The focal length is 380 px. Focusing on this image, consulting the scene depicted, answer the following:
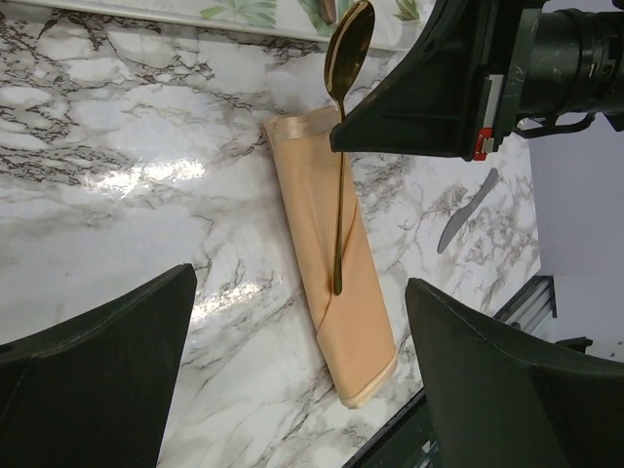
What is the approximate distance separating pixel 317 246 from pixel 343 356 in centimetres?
9.7

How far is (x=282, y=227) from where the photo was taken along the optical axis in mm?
308

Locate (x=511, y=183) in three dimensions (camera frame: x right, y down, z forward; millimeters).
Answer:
(345, -96, 665)

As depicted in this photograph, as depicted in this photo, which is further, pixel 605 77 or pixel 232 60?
pixel 232 60

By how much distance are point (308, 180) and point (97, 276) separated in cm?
15.8

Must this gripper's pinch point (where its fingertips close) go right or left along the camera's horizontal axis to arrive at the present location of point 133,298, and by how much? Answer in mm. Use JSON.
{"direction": "left", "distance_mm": 49}

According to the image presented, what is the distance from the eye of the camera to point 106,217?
0.218 meters

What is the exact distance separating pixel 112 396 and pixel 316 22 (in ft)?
1.089

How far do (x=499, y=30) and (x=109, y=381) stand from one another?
0.239 meters

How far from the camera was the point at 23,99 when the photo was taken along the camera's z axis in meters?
0.192

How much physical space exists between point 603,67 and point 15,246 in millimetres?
327

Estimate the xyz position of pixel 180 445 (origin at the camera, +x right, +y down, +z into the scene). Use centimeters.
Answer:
(-8.7, 13.5, 24.7)

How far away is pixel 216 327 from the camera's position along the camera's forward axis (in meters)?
0.266

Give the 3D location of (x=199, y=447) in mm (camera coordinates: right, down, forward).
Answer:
(-78, 141, 256)

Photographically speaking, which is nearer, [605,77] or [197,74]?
[605,77]

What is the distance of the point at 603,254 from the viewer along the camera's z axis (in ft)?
2.352

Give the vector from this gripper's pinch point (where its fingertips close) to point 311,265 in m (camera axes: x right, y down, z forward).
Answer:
(0.004, 0.003, 0.160)

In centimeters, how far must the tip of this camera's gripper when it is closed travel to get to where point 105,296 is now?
13.3

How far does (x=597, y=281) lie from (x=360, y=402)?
25.94 inches

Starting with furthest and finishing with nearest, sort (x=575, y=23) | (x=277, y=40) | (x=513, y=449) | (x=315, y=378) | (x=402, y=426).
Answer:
(x=402, y=426), (x=315, y=378), (x=277, y=40), (x=575, y=23), (x=513, y=449)

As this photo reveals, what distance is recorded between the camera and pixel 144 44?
0.234 m

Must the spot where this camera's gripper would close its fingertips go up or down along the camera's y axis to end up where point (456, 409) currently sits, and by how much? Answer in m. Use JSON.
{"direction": "down", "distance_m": 0.024}

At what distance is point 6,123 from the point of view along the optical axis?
0.187m

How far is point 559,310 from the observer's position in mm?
803

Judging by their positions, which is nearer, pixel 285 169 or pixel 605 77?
pixel 605 77

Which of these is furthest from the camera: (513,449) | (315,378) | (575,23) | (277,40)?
(315,378)

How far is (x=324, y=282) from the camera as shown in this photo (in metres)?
0.316
